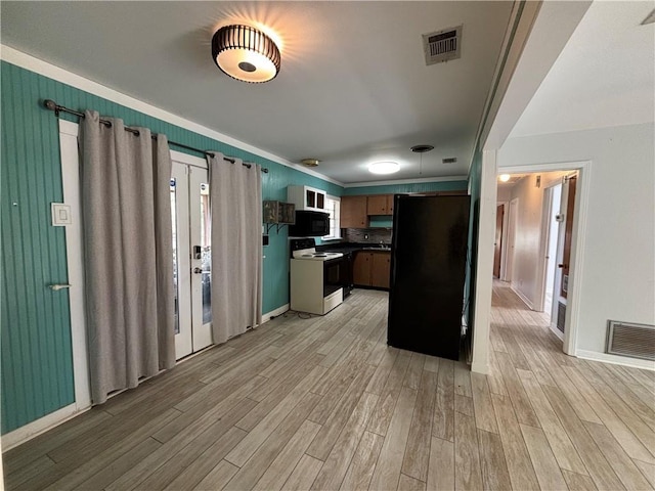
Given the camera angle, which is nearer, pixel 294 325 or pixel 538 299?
pixel 294 325

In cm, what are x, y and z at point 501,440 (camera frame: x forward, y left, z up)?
(179, -119, -133)

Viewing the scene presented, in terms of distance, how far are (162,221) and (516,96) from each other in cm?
290

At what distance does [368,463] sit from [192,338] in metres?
2.15

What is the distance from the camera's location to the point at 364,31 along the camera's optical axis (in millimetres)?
1514

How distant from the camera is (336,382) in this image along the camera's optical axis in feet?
8.05

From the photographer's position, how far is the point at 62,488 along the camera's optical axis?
4.83 ft

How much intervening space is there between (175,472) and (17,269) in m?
1.65

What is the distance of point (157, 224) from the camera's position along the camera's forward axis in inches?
96.0

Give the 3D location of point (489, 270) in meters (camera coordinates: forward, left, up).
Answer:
(2.62, -1.61, -0.25)

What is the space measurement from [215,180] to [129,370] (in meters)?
1.97

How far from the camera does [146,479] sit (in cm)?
153

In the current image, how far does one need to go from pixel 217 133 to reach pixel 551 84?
3224 mm

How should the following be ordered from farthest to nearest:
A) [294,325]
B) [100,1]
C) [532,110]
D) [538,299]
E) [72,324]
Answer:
[538,299]
[294,325]
[532,110]
[72,324]
[100,1]

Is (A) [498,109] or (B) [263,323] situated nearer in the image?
(A) [498,109]

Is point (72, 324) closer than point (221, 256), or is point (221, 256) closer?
point (72, 324)

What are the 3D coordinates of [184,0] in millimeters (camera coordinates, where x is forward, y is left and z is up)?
(1331, 722, 1240)

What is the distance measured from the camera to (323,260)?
414 cm

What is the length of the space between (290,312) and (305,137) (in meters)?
2.71

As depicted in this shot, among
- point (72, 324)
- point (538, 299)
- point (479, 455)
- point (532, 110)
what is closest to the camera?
point (479, 455)

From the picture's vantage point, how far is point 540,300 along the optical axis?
14.7 feet

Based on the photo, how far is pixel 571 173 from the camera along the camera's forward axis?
11.2 feet

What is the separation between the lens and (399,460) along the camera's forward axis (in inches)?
64.8
